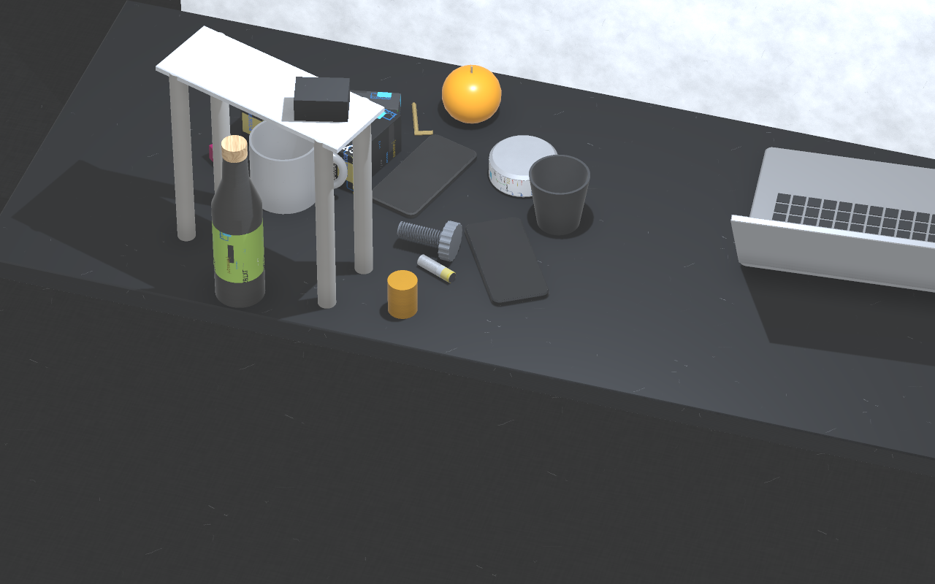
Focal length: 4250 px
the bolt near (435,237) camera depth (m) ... 5.12
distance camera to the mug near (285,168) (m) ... 5.14
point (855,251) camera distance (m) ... 4.97
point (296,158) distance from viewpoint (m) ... 5.14
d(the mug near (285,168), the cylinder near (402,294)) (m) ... 0.24
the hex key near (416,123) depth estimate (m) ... 5.31
